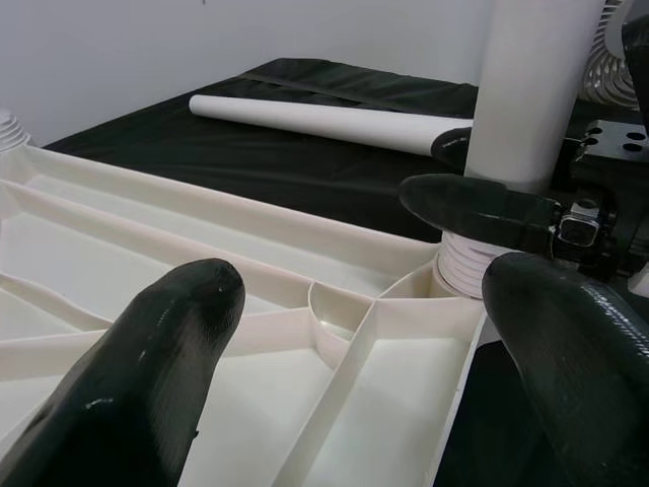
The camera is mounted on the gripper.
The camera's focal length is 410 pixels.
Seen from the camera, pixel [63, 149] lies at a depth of 42.9 cm.
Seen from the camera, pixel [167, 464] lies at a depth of 6.4 cm.
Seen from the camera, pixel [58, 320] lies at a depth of 23.7 cm.
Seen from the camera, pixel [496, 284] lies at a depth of 9.8 cm.
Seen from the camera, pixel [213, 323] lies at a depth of 8.3 cm.
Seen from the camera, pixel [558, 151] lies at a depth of 17.0 cm.
